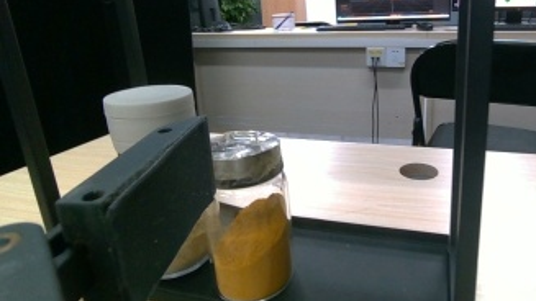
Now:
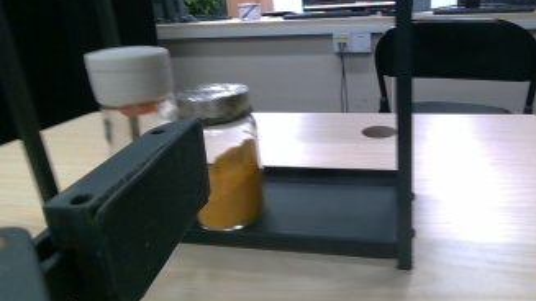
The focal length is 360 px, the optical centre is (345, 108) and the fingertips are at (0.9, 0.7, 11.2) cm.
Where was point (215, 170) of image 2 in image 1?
[238, 229]
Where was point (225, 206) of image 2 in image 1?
[247, 279]
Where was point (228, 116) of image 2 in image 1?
[255, 178]
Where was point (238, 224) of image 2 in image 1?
[260, 299]
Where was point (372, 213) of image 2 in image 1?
[418, 292]
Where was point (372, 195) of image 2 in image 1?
[418, 265]
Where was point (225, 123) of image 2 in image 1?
[251, 185]
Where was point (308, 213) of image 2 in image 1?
[338, 283]
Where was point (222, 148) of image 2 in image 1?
[247, 200]
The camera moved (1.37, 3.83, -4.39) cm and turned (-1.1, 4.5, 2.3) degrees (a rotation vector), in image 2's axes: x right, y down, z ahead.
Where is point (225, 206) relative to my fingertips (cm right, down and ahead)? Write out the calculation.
In image 1: (247, 279)
Lens distortion: small
Corrected for the turn = (247, 279) rotated by (1.1, -4.5, -2.3) degrees = (224, 279)
Disparity in y = 279 − 206 = 73 px
Pixels from centre = 279 − 108 = 171 px
Depth = (focal length × move down − pixels from centre × move ahead) ÷ disparity = (360 × 3.83 − 171 × (-4.39)) ÷ 73 = (1378.8 − (-750.69)) ÷ 73 = 2129.49 ÷ 73 = 29.2 cm
Right of the camera = (x − centre x) × depth ÷ focal length = (225 − 345) × 29.2 ÷ 360 = -9.7 cm
Down from the camera = (y − centre y) × depth ÷ focal length = (206 − 108) × 29.2 ÷ 360 = 7.9 cm
Offset = (right, down, depth) − fingertips = (-9.7, 7.9, 29.2) − (0.9, 0.7, 11.2) = (-10.6, 7.2, 18.0) cm
Is that point where the fingertips would close? no
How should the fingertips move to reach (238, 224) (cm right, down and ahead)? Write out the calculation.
In image 1: (260, 299)
Lens distortion: small
Corrected for the turn = (260, 299) rotated by (1.1, -4.5, -2.3) degrees = (238, 298)
Disparity in y = 298 − 224 = 74 px
Pixels from centre = 298 − 108 = 190 px
Depth = (focal length × move down − pixels from centre × move ahead) ÷ disparity = (360 × 3.83 − 190 × (-4.39)) ÷ 74 = (1378.8 − (-834.1)) ÷ 74 = 2212.9 ÷ 74 = 29.9 cm
Right of the camera ≈ -8.9 cm
Down from the camera ≈ 9.8 cm
Offset = (right, down, depth) − fingertips = (-8.9, 9.8, 29.9) − (0.9, 0.7, 11.2) = (-9.8, 9.1, 18.7) cm
Is that point where the fingertips would close? no
